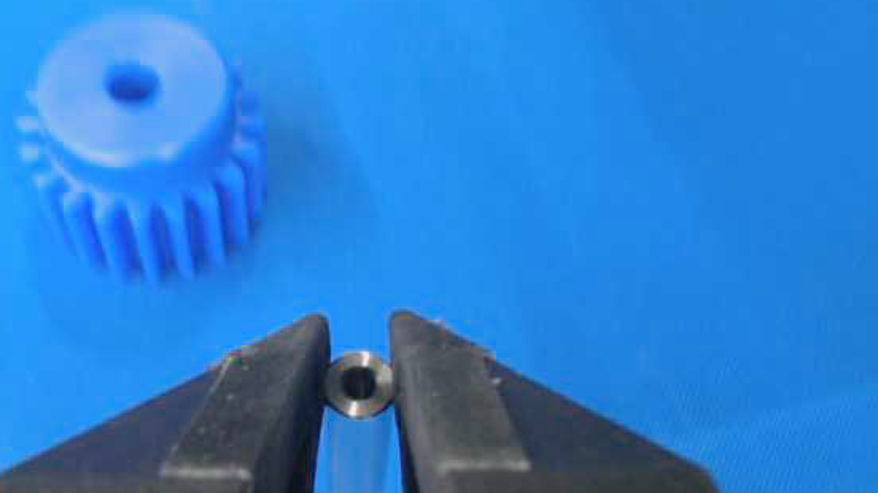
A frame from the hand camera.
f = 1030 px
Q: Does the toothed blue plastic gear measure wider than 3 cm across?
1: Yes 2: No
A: 1
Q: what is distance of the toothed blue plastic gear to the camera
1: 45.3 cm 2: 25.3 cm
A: 2
